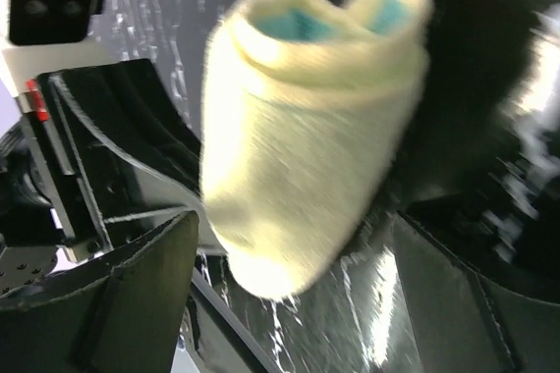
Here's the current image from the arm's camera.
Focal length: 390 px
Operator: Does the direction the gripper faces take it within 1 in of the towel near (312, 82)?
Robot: no
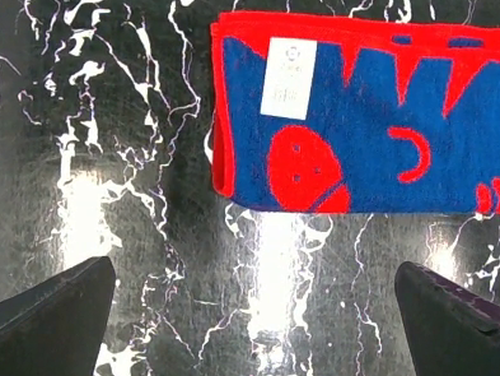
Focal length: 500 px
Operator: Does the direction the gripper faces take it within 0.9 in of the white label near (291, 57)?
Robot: no
